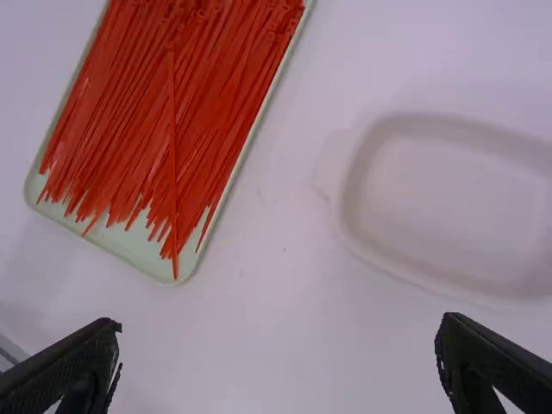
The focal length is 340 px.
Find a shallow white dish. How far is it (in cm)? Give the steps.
Pixel: (442, 197)
Edge pixels: (434, 113), (434, 291)
Apparent size = 291 - 113 = 178 px
Actual size ≈ 15.0 cm
Distance from the camera = focal length · actual size / apparent size = 340 · 15.0 / 178 = 28.7 cm
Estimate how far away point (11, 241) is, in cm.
42.8
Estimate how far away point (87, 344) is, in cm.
8.1
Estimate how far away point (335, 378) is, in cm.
30.9
